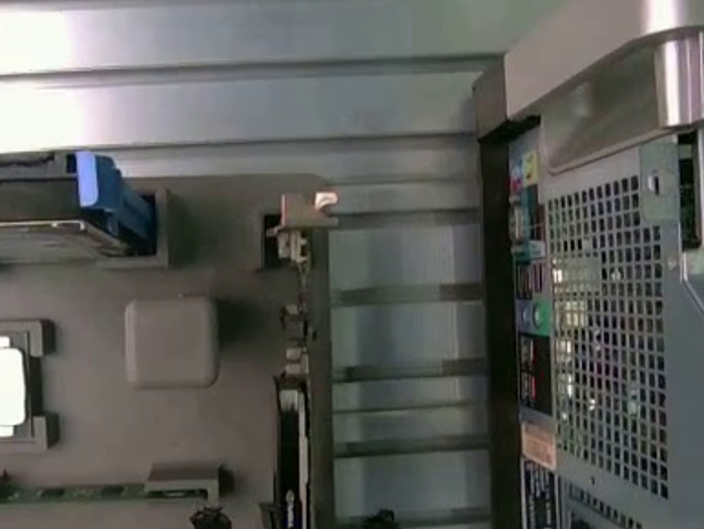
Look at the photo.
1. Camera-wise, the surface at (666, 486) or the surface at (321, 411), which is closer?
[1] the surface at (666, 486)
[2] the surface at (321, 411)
1
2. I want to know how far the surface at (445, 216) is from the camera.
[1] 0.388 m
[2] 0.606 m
1
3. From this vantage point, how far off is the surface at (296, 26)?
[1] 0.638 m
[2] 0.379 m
2
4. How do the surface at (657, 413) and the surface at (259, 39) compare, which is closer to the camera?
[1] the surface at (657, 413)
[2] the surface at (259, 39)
1
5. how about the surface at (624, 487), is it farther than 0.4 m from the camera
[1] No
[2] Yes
1
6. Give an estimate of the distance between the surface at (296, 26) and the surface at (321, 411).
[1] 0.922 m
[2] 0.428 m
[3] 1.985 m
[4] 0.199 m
4
